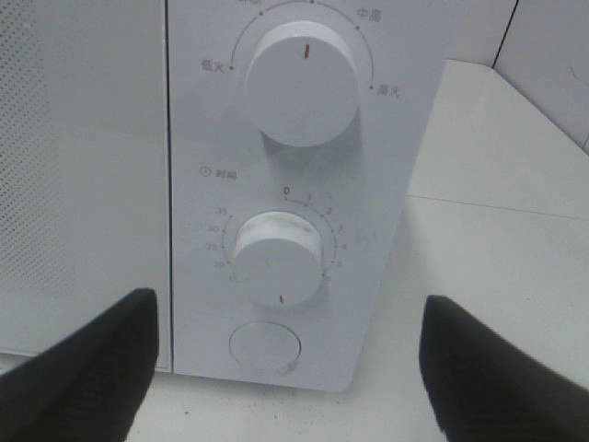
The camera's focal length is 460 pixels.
State whether the fingertips appear to the right or left of the round button in the image.
[a] left
[b] right
Answer: [b] right
To get to the power knob seen at (x=302, y=85), does the timer knob seen at (x=276, y=258) need to travel up or down in the frame?
[a] down
[b] up
Answer: [b] up
The location of the round button seen at (x=265, y=346): how do I move the timer knob seen at (x=276, y=258) there, using the camera's left/right, up/down and forward/back?
[a] left 0.7cm, down 4.8cm, forward 4.8cm
[b] left 0.7cm, up 4.8cm, forward 4.8cm
Answer: [a] left 0.7cm, down 4.8cm, forward 4.8cm
Would carrying the power knob seen at (x=302, y=85) to the round button move it farther from the camera or closer to the camera?
[a] closer
[b] farther
Answer: [b] farther
